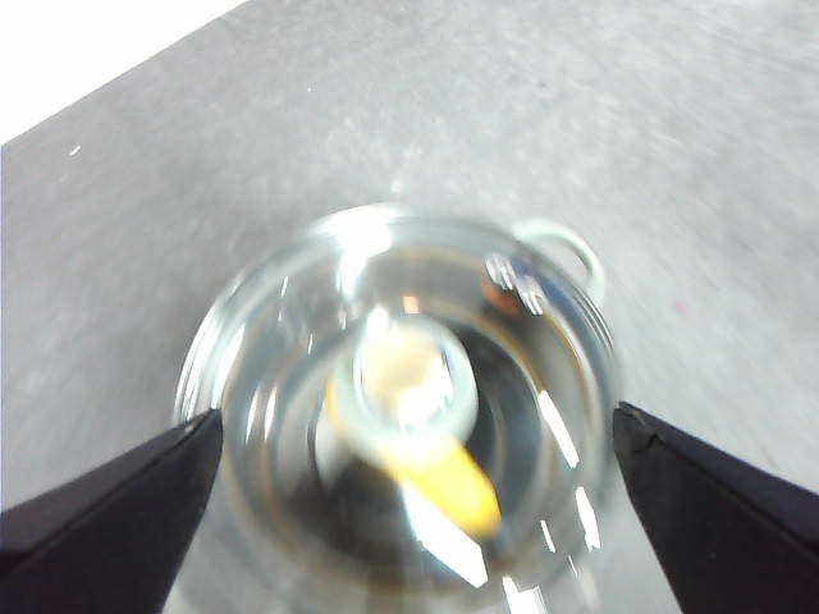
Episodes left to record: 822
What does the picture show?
A shiny metal bowl or pot on a grey surface, with a yellow-orange object and a pale round object in it, seen between two dark gripper fingers.

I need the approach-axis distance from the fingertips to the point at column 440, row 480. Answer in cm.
Around 17.7 centimeters.

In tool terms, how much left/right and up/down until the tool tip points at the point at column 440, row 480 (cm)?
Right by 1.3 centimeters, then down by 14.9 centimeters.

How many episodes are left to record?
822 episodes

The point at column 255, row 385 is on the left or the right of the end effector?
Left.

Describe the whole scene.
A blurry view looks down on a shiny, round metal container with a pale loop-shaped handle, resting on a grey surface. A pale round object and an elongated yellow-orange object appear in the middle of it, with bright reflections on the metal. Two dark gripper fingers reach in from the lower left and right, and the upper left corner is bright white.

